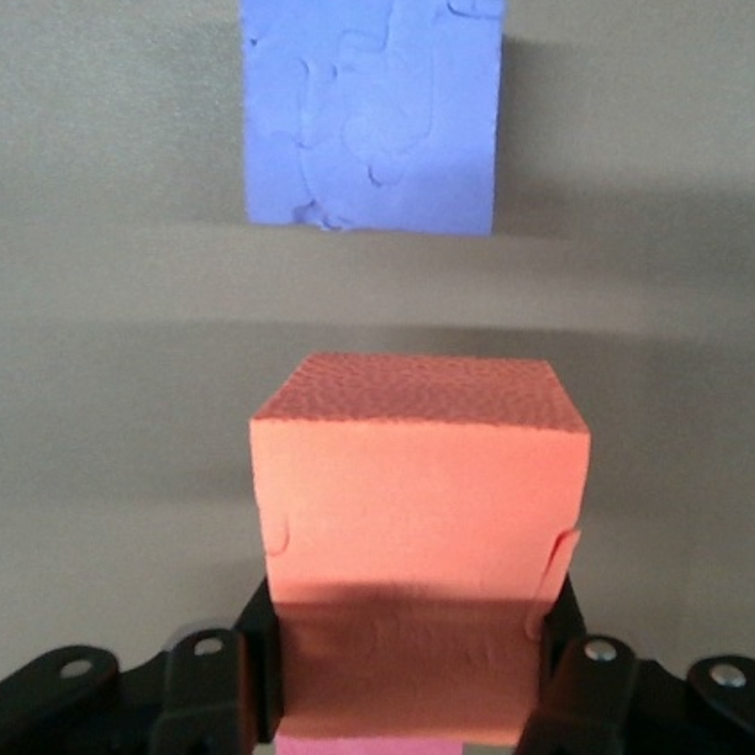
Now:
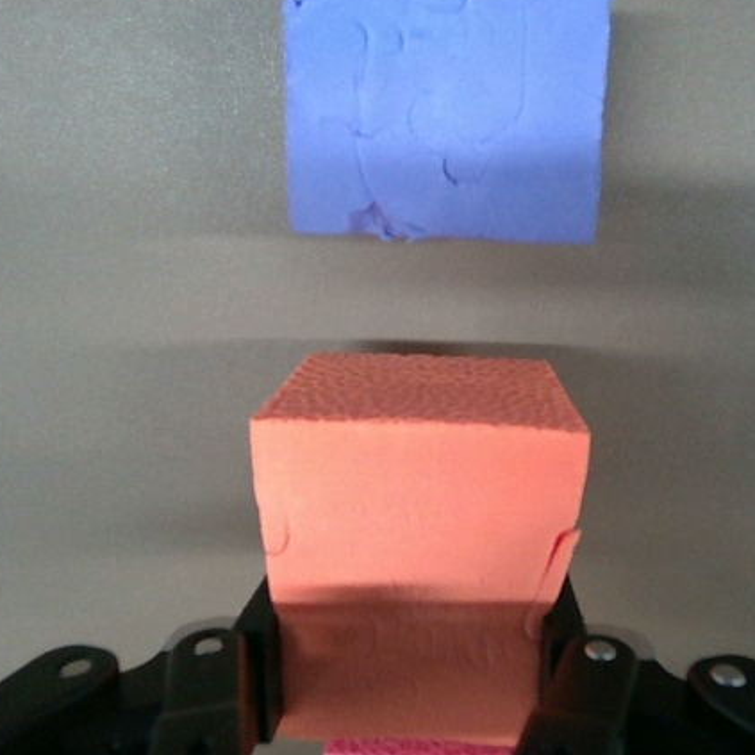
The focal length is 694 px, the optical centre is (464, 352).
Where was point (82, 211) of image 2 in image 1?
[81, 200]
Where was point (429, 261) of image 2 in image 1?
[375, 248]
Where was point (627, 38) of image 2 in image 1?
[541, 63]
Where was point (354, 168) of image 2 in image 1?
[298, 173]
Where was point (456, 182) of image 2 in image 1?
[379, 185]
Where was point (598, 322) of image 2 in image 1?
[519, 303]
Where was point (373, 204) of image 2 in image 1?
[313, 201]
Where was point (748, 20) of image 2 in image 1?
[644, 51]
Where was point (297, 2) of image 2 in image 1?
[253, 42]
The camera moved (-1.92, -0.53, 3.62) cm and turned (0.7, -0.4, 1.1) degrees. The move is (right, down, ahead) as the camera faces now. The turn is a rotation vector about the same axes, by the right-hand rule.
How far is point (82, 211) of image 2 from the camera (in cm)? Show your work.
Same point in image 1: (81, 200)
Lens distortion: small
Corrected for the turn = (81, 200) rotated by (-0.7, 0.4, -1.1) degrees = (86, 217)
Disparity in y = 217 - 211 = 6 px, too small to triangulate
Depth by eye: about 19.3 cm
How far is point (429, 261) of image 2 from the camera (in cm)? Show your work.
Same point in image 1: (375, 248)
Lens distortion: small
Corrected for the turn = (375, 248) rotated by (-0.7, 0.4, -1.1) degrees = (378, 258)
Disparity in x = 378 - 429 = -51 px
Pixels from centre = 378 - 464 = -86 px
Depth = (focal length * move right - pixels from centre * move ahead) / disparity = (694 * (-1.92) - (-86) * 3.62) / (-51) = (-1332.48 - (-311.32)) / (-51) = -1021.16 / (-51) = 20.0 cm
